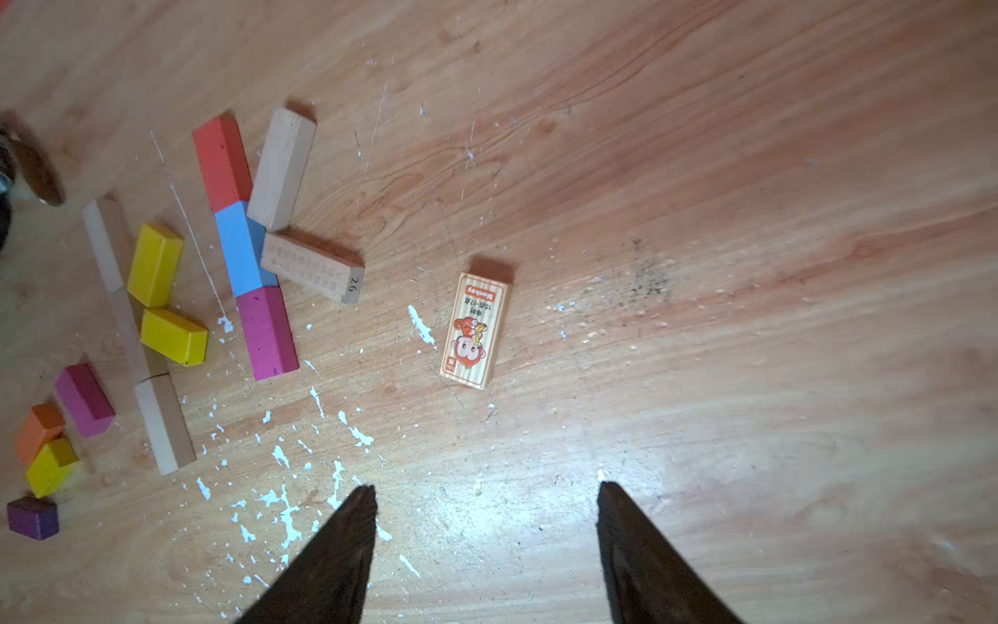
Question: If this image were a map with north pointing down, which of the red block near <216, 137> or the blue block near <240, 232> would lie further north?
Answer: the blue block

Question: In a 180-degree rotated copy of this photo, is the gripper to the right of the yellow block near <161, 245>?
Answer: no

